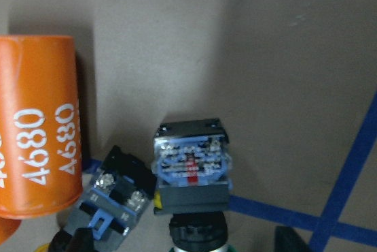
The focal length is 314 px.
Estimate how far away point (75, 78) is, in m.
0.150
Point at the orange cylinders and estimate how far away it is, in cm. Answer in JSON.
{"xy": [27, 125], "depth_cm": 13.2}
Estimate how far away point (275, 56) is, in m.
0.155
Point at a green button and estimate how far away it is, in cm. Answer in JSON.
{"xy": [192, 172], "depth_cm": 14.5}
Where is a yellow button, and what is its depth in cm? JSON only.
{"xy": [112, 200], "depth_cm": 14.6}
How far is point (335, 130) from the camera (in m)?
0.162
